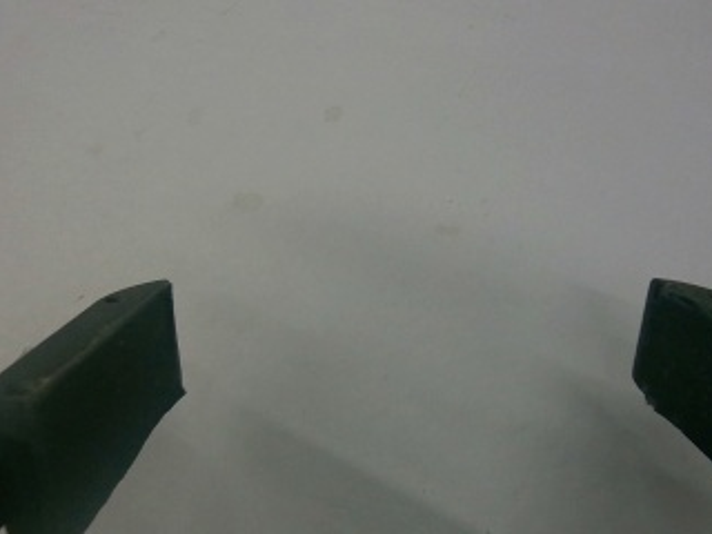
Comparing the surface at column 194, row 290 with the surface at column 410, row 143, the nearer to the camera is the surface at column 194, row 290.
Between the surface at column 25, row 196 and the surface at column 488, row 452, the one that lies farther from the camera is the surface at column 25, row 196.
Relative to the camera, the surface at column 397, row 248 sits at a depth of 13 cm.
Ranking the surface at column 56, row 481 and the surface at column 212, row 99 by depth, the farther comes out as the surface at column 212, row 99.
The direct distance between the surface at column 397, row 248 and the surface at column 212, row 99 works out to 10 cm.
